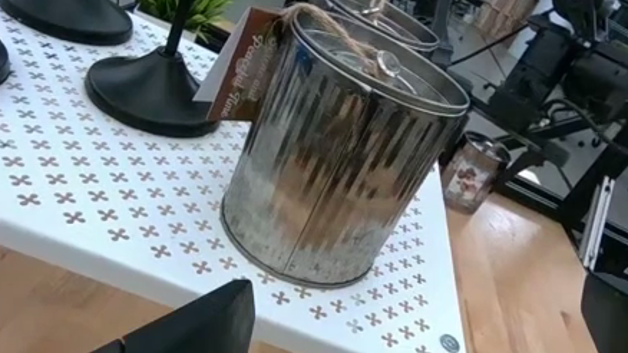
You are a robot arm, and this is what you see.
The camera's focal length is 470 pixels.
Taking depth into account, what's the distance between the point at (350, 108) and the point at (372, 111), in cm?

~0.7 cm

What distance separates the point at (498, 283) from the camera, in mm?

~516 mm

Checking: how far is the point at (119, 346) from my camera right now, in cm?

~7.4 cm

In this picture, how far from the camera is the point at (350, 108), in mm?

~154 mm

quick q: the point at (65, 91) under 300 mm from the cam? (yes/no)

Yes

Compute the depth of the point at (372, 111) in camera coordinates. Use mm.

~153 mm

